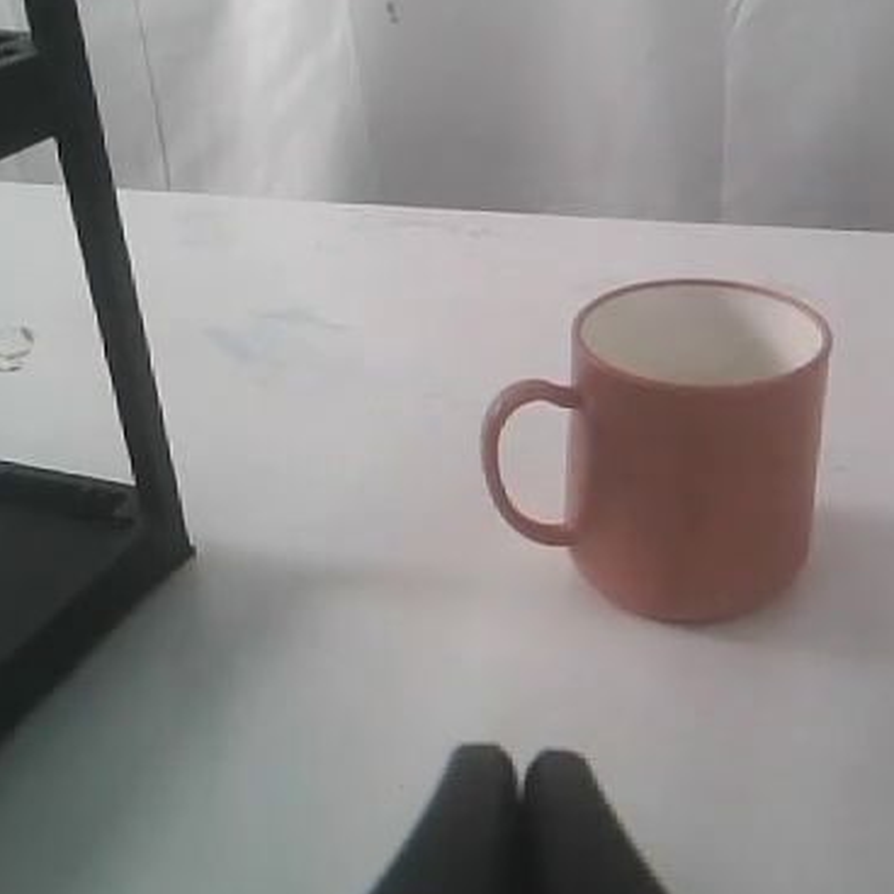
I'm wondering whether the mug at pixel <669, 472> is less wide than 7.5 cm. no
